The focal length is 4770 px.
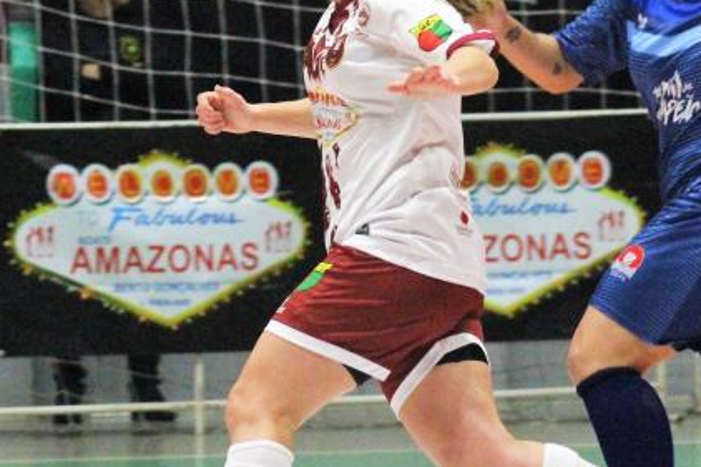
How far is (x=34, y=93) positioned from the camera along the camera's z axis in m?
20.6

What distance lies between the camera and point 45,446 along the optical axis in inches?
749

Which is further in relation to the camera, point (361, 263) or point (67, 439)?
point (67, 439)

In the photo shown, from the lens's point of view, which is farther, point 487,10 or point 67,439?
point 67,439

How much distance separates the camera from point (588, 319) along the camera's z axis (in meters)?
9.98

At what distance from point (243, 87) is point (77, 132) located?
2.01 meters

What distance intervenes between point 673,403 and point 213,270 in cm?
269

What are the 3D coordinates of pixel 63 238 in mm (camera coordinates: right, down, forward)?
(-1119, 20, 18622)

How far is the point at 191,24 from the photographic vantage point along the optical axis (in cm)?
2020

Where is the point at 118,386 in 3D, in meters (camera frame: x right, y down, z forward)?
(-0.98, 0.64, 20.12)

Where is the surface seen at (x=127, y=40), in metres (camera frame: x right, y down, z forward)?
(-0.95, -0.82, 20.17)

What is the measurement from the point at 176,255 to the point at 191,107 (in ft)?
6.16

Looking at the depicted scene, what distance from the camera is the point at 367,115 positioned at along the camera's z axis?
9013 mm

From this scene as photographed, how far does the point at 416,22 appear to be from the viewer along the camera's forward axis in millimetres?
8831

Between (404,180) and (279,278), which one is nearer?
(404,180)

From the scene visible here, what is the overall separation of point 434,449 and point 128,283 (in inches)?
383

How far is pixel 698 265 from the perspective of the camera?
382 inches

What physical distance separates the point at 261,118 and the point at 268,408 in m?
1.11

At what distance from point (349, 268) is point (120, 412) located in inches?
454

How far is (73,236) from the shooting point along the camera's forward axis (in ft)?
61.0

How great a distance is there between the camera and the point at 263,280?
61.3 feet
